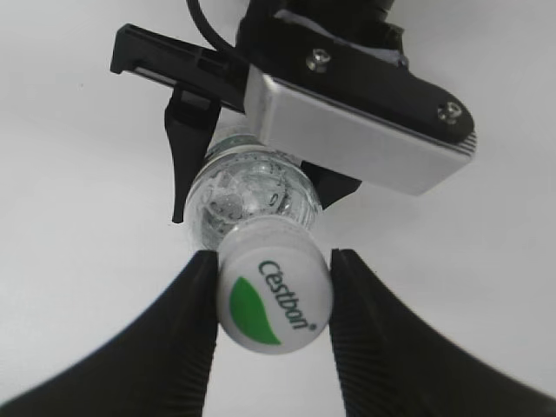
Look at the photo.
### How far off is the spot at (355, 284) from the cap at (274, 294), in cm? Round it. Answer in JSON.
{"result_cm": 2}

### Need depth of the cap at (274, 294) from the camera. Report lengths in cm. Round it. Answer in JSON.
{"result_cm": 11}

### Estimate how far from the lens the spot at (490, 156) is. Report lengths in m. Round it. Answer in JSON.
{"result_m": 0.29}

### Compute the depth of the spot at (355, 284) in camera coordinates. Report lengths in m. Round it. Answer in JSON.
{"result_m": 0.10}

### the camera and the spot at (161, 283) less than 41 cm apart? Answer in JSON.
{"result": true}

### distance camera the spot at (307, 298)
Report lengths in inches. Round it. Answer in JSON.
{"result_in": 4}

